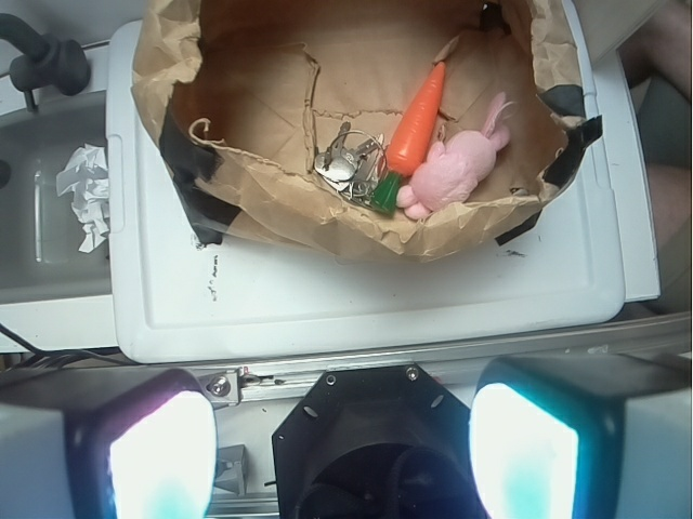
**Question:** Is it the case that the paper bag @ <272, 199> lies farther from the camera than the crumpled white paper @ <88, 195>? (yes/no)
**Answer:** no

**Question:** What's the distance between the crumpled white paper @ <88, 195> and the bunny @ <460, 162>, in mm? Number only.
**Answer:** 316

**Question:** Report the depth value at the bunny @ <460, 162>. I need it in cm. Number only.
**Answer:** 24.2

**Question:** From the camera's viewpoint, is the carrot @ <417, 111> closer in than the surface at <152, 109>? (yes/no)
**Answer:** no

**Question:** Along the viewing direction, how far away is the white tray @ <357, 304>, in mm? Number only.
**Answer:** 278

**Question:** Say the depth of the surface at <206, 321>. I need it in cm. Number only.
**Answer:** 28.1

